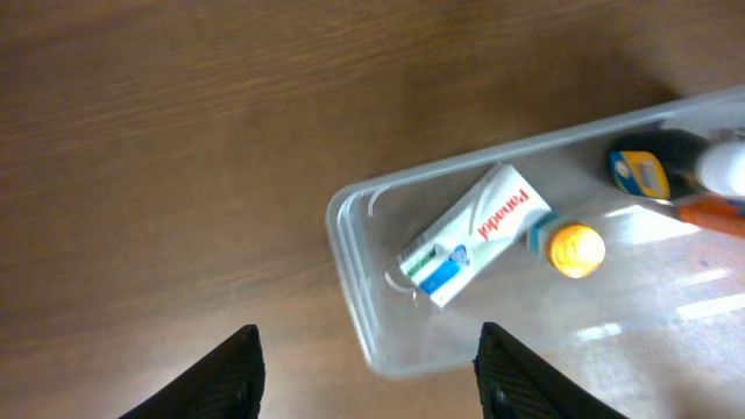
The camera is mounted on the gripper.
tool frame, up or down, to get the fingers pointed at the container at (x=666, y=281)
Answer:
down
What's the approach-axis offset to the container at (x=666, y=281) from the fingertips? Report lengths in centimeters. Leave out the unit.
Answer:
20.7
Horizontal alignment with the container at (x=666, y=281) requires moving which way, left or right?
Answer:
right
